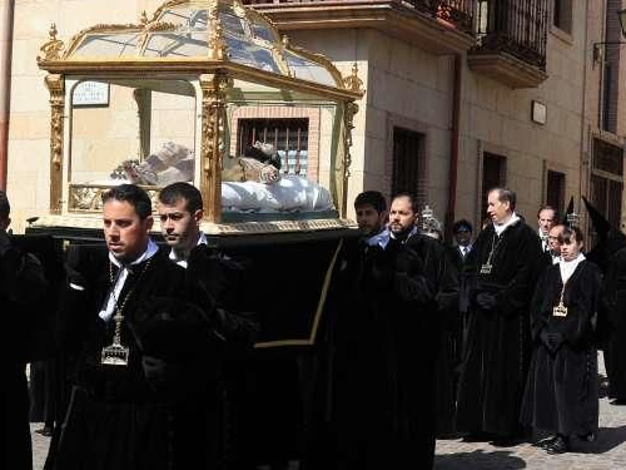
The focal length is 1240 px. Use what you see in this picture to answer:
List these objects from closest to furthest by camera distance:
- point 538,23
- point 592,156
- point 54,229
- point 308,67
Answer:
1. point 54,229
2. point 308,67
3. point 538,23
4. point 592,156

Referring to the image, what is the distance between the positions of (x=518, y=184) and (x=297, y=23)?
5.93 m

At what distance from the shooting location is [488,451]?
9.02 m

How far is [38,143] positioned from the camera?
50.1ft

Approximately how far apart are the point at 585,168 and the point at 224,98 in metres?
15.3

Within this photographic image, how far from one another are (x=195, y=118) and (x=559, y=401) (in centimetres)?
378

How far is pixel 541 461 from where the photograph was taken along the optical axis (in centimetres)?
861

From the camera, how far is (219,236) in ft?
20.6

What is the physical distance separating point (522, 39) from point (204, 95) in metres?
11.7

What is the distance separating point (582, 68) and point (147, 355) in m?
17.1

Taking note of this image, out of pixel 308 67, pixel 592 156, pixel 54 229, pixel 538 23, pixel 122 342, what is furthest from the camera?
pixel 592 156

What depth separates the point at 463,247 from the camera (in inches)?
520

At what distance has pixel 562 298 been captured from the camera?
913cm

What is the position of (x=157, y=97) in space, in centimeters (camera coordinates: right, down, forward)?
(-100, -88, 795)

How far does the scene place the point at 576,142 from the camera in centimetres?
2069

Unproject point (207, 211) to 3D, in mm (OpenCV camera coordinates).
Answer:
(-567, -127, 6640)

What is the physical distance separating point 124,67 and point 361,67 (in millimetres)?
7438

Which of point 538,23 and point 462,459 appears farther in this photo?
point 538,23

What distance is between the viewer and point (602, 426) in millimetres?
10598

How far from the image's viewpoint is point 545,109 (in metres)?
19.3

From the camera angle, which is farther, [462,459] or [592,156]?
[592,156]

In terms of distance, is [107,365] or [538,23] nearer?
[107,365]

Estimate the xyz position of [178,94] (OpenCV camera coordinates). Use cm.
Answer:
(-78, -81, 722)
